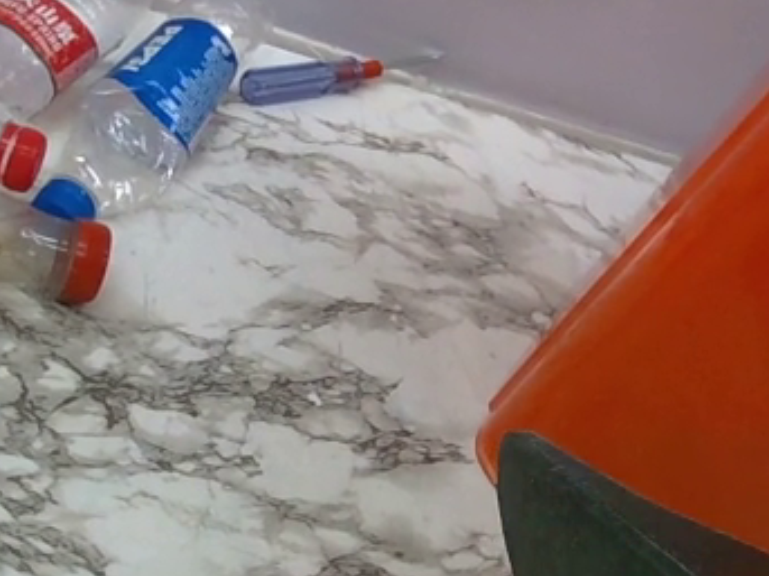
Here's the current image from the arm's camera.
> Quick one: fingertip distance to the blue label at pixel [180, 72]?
40.0 cm.
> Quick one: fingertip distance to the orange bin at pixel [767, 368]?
27.6 cm.
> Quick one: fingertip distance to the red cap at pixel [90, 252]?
28.6 cm.
